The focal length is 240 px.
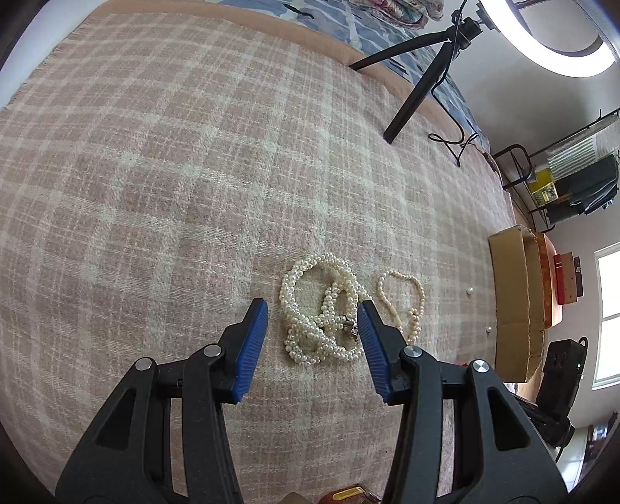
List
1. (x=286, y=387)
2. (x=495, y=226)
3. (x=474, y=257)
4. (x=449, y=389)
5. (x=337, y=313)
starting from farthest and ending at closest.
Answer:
(x=495, y=226) > (x=474, y=257) > (x=337, y=313) > (x=286, y=387) > (x=449, y=389)

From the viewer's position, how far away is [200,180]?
143 mm

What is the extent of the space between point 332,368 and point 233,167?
0.158m

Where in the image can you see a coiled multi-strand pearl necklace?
[310,310]

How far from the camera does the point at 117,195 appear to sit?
0.113 metres

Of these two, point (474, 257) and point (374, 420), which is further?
point (474, 257)

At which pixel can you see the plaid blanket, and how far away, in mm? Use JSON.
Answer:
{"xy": [174, 175], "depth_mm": 135}

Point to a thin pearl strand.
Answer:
[403, 299]

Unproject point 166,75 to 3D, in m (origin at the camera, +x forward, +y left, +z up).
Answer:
(0.145, 0.131, 0.152)

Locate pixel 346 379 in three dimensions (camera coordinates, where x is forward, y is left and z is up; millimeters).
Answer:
(154, -26, -98)

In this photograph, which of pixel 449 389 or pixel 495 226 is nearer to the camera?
pixel 449 389

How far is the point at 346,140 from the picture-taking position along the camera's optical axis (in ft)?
0.717

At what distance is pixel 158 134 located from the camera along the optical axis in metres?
0.134

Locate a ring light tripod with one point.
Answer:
(411,97)

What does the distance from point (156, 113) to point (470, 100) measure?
6.619ft

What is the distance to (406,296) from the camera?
200 millimetres

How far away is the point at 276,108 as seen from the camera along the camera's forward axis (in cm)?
18.9

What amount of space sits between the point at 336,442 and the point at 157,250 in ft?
0.609

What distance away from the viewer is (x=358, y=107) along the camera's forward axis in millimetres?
249

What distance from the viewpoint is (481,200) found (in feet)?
1.167

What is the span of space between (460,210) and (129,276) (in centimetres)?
38.2
